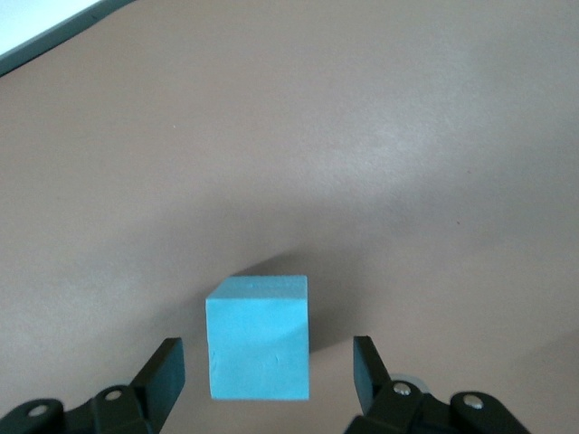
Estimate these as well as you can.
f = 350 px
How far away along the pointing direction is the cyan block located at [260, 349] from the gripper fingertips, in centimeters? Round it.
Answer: 4
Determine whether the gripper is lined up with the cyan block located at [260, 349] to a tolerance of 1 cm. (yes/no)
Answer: no
